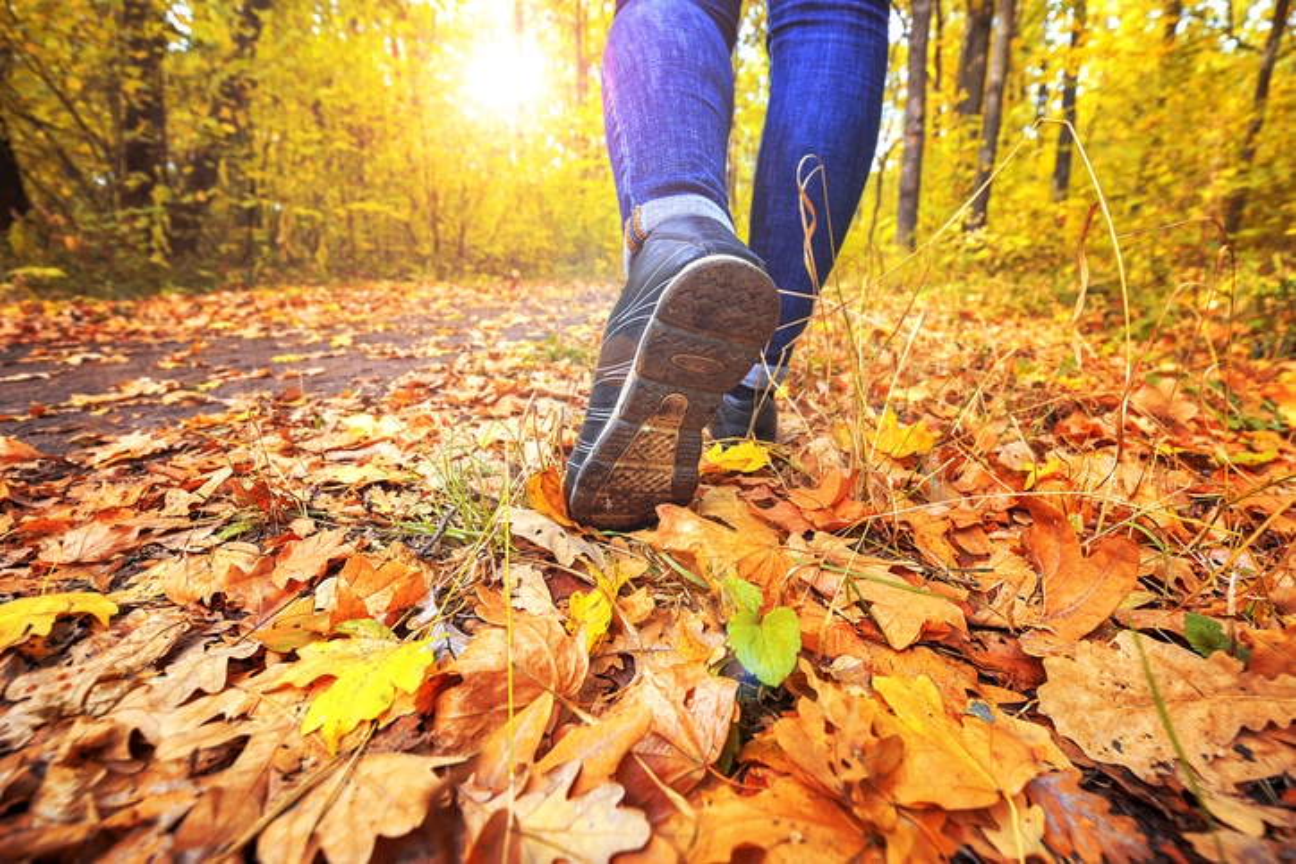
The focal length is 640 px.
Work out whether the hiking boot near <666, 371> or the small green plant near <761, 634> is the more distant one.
hiking boot
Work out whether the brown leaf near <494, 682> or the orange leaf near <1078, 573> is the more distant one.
orange leaf
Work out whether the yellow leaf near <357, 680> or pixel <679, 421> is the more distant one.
pixel <679, 421>
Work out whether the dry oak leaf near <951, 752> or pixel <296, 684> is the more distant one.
pixel <296, 684>
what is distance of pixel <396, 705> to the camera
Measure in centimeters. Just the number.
37.9
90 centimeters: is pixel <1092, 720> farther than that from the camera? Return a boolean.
False
